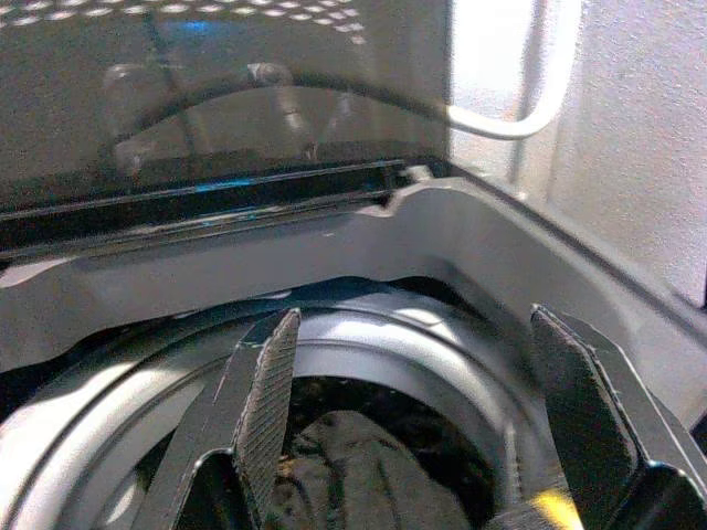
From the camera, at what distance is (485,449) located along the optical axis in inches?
17.83

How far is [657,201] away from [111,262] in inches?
27.57

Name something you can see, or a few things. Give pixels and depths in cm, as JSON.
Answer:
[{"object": "drum", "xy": [366, 441], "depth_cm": 44.2}]

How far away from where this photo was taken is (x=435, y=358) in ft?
1.557

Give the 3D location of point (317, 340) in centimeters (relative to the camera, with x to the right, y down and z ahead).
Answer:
(-4.1, 8.1, 47.1)

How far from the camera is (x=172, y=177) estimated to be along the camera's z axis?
0.386 metres

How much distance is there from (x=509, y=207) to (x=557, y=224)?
0.166 ft

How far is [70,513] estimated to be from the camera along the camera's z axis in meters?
0.366

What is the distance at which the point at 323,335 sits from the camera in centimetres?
47.0

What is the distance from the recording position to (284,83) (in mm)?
379

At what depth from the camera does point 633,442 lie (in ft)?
0.224

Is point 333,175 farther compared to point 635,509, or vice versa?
point 333,175

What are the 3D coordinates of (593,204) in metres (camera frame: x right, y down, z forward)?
(0.390, -0.097, 0.737)

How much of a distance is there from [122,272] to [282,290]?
14.1cm

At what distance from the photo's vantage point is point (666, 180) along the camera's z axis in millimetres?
631

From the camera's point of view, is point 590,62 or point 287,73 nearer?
point 287,73

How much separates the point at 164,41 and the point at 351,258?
0.235 m

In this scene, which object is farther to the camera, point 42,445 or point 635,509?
point 42,445
